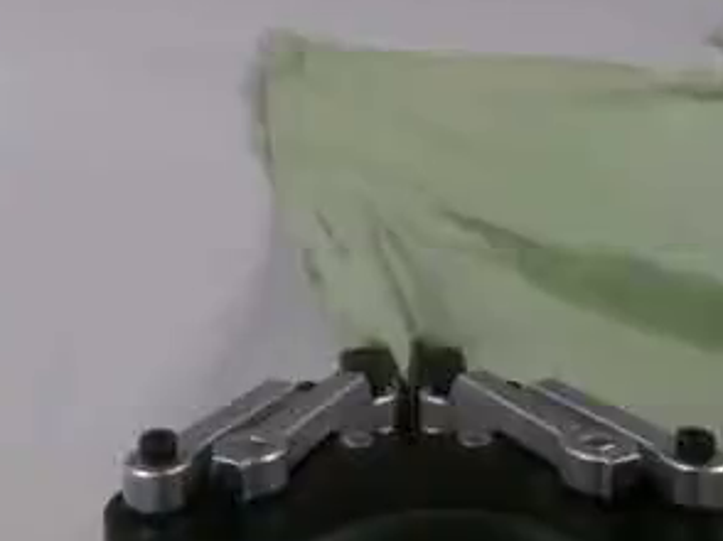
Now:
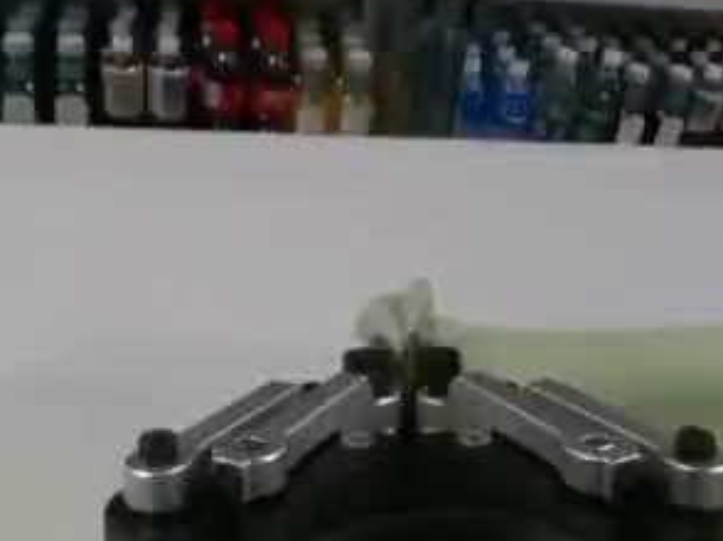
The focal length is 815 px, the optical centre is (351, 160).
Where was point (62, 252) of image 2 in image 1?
out of view
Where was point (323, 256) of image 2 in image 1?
[319, 1]
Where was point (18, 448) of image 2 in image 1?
[99, 65]
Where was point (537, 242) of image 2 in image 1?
[487, 8]
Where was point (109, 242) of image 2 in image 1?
out of view
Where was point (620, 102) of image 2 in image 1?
out of view
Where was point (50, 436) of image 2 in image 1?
[119, 63]
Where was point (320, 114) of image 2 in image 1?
out of view
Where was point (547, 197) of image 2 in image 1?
out of view
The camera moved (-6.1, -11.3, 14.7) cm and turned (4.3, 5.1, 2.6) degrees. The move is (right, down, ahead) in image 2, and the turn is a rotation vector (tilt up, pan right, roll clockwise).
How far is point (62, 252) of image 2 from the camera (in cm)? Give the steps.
Same point in image 1: out of view, so can't triangulate
Estimated depth ≈ 38.3 cm
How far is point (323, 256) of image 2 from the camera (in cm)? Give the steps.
Same point in image 1: (319, 1)
Lens distortion: small
Corrected for the turn = (319, 1) rotated by (-4.3, -5.1, -2.6) degrees = (241, 66)
Disparity in y = 66 - 256 = -190 px
Pixels from centre = 66 - 160 = -94 px
Depth = (focal length × move down - pixels from centre × move ahead) / disparity = (815 × (-11.3) - (-94) × 14.7) / (-190) = (-9209.5 - (-1381.8)) / (-190) = -7827.7 / (-190) = 41.2 cm
